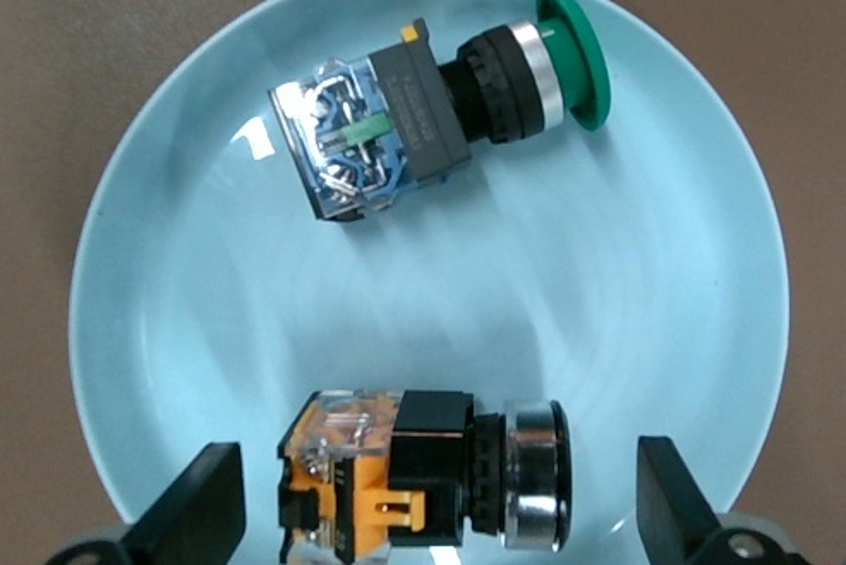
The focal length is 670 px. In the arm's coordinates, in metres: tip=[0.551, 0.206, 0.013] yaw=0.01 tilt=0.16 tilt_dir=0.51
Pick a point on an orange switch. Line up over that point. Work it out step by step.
Orange switch: at (421, 483)
Going straight down, the gripper lands at: (444, 453)
Offset right in the image ~ -0.007 m
Offset up in the image ~ -0.001 m
Image right, in the arm's axes = (cos(yaw), sin(yaw)) = (cos(0.01), sin(0.01)) = (1.000, 0.010)
Image up, in the arm's axes = (-sin(yaw), cos(yaw)) = (-0.010, 1.000)
Move = offset right * image right + offset up * image up = -0.007 * (1.000, 0.010) + (-0.001) * (-0.010, 1.000) = (-0.007, -0.001) m
Target = tip + move = (0.551, 0.206) + (-0.007, -0.001) = (0.544, 0.205) m
Length of the move = sqrt((-0.007)**2 + (-0.001)**2) = 0.007 m
Lined up before moving (within 0.02 m)? 0.007 < 0.02, so yes
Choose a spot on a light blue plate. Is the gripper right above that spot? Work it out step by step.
Light blue plate: at (652, 280)
Going straight down, the gripper lands at: (444, 453)
Offset right in the image ~ 0.063 m
Offset up in the image ~ 0.037 m
Image right, in the arm's axes = (cos(yaw), sin(yaw)) = (cos(0.01), sin(0.01)) = (1.000, 0.010)
Image up, in the arm's axes = (-sin(yaw), cos(yaw)) = (-0.010, 1.000)
Move = offset right * image right + offset up * image up = 0.063 * (1.000, 0.010) + 0.037 * (-0.010, 1.000) = (0.063, 0.038) m
Target = tip + move = (0.551, 0.206) + (0.063, 0.038) = (0.614, 0.244) m
Length of the move = sqrt(0.063**2 + 0.038**2) = 0.074 m
Lined up (within 0.02 m)? 0.074 >= 0.02, so no
